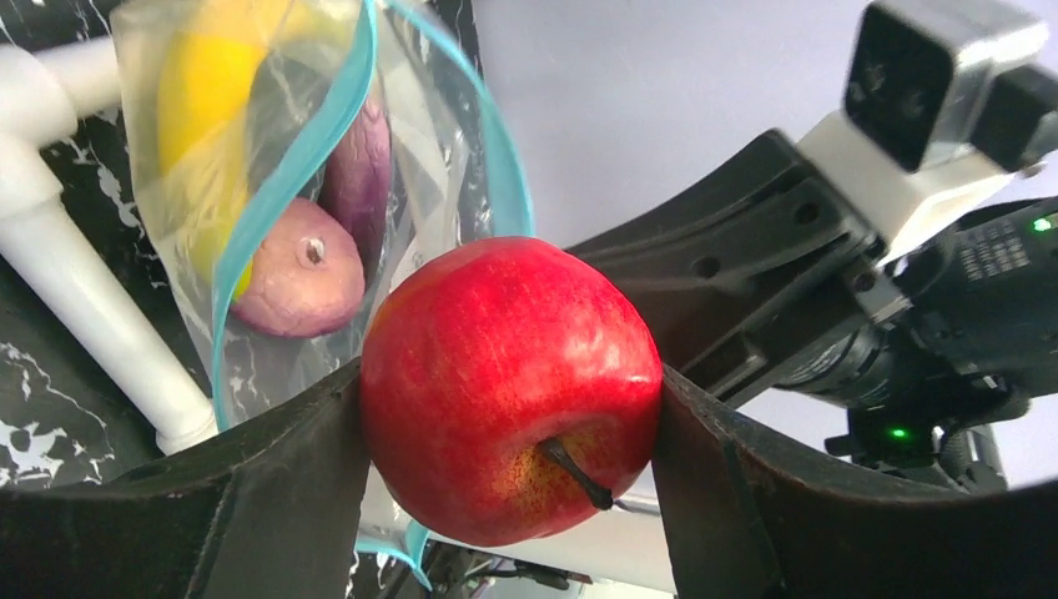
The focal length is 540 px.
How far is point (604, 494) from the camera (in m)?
0.113
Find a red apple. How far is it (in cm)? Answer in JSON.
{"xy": [512, 391], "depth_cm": 10.3}
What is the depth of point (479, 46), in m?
0.623
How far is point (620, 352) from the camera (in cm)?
11.0
